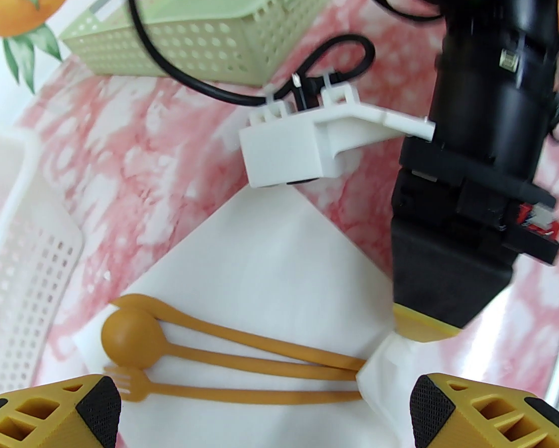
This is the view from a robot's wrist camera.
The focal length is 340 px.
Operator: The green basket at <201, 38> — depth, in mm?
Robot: 239 mm
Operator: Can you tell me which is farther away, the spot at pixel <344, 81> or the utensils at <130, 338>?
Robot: the utensils at <130, 338>
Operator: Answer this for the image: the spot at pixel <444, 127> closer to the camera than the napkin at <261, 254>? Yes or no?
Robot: yes
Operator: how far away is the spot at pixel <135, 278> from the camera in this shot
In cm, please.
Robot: 22.6 cm
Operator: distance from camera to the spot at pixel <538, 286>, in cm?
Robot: 16.6 cm
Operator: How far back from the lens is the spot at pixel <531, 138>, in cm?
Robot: 9.7 cm
